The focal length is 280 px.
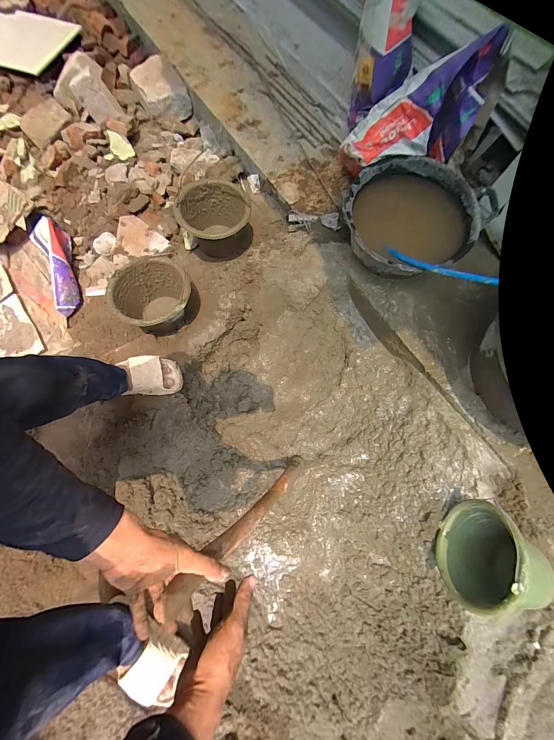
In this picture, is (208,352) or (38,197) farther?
(38,197)

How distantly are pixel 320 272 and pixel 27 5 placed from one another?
2.161 metres

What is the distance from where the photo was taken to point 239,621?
37.1cm

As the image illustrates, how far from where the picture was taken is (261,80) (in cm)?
150.8

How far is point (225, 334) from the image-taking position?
102.8cm

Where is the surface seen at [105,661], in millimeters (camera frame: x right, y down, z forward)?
(-367, 624, 595)

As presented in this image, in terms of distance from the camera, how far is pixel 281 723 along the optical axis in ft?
2.376

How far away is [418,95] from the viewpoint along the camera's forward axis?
895 millimetres

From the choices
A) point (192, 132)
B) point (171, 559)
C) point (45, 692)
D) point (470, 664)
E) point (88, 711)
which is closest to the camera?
point (171, 559)

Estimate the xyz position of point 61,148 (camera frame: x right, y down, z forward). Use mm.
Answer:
(-927, -952, 1195)

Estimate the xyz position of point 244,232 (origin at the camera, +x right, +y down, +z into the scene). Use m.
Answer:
(-0.132, -0.564, 1.139)

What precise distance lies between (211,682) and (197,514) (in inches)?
25.55

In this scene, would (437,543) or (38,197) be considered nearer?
(437,543)

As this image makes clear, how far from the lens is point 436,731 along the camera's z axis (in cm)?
77.1

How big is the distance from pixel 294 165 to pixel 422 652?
1.812m

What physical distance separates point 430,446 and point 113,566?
93.4cm

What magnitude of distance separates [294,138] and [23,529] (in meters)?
1.605

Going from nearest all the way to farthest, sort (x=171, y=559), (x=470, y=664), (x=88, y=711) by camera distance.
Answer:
(x=171, y=559)
(x=88, y=711)
(x=470, y=664)

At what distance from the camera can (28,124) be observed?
1.225 metres

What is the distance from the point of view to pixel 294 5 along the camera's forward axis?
1463 mm

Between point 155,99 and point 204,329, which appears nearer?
point 204,329

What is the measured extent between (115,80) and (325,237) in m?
1.414

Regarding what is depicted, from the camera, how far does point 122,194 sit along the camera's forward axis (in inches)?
43.83
